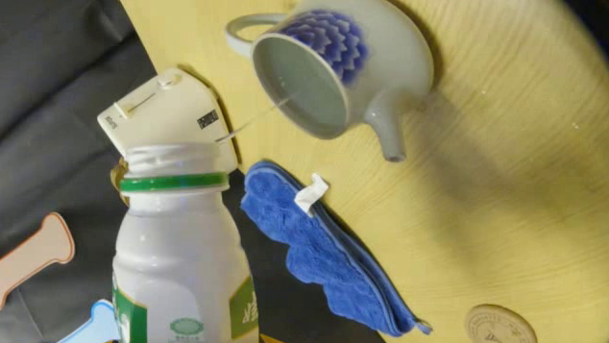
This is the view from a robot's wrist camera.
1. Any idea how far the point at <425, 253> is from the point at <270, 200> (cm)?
The distance is about 24.7 centimetres.
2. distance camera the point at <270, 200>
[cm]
Close to 45.5 centimetres.
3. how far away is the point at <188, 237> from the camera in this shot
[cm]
The camera is 9.0 centimetres from the point at <188, 237>.
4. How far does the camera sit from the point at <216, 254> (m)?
Close to 0.094 metres.
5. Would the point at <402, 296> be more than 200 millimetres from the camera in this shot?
yes
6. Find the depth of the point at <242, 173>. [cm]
I'd say 61.9 centimetres.
